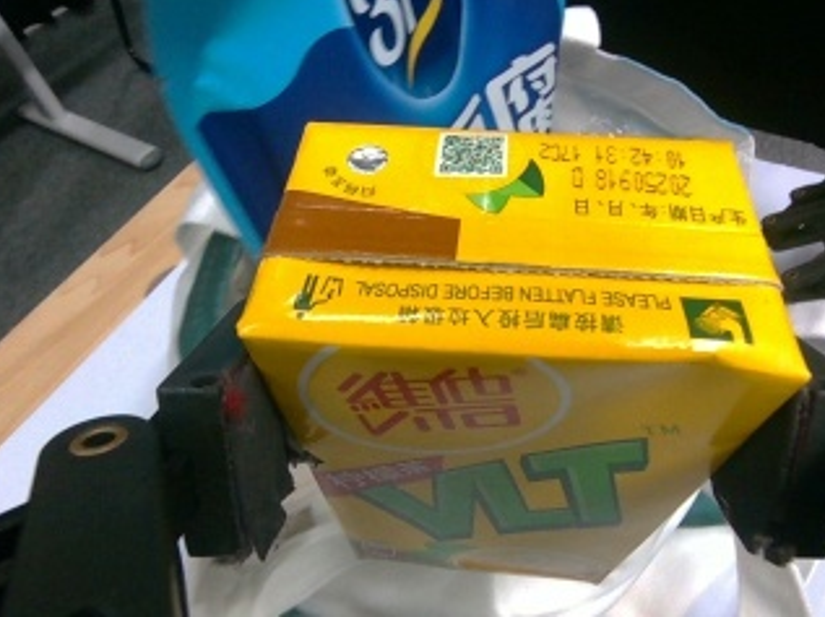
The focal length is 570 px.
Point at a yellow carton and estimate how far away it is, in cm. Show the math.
Location: (516, 337)
Endpoints: (245, 342), (806, 367)
Size in the image = sqrt((806 - 245)^2 + (367 - 342)^2) = 562 px
Physical size ≈ 6.9 cm
Depth = focal length * physical size / size in the image = 570 * 6.9 / 562 = 7.0 cm
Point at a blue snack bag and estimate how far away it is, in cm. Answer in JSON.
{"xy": [274, 63], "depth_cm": 12.8}
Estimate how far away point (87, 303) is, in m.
0.386
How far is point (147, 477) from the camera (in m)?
0.061
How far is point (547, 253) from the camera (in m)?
0.077
